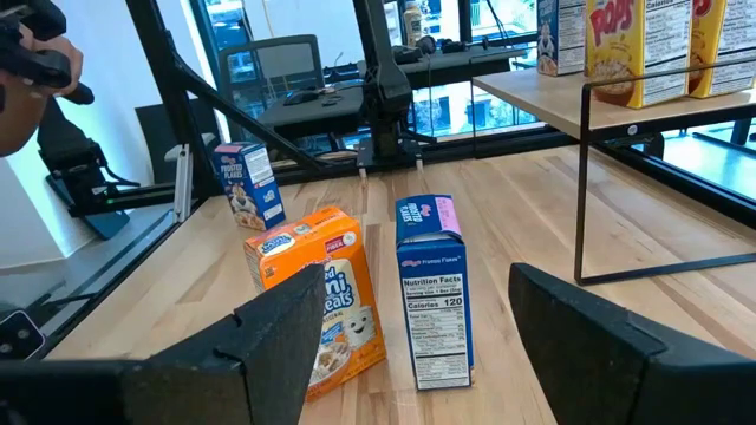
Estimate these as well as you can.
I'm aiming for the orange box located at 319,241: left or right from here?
Left
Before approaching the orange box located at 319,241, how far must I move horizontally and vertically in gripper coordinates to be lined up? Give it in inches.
Left 2.2 in, down 2.0 in
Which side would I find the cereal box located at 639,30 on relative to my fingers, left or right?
Right
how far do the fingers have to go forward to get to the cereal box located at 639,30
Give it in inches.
9.3 in
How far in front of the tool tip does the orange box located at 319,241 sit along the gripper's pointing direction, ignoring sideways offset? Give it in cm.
13.6 cm
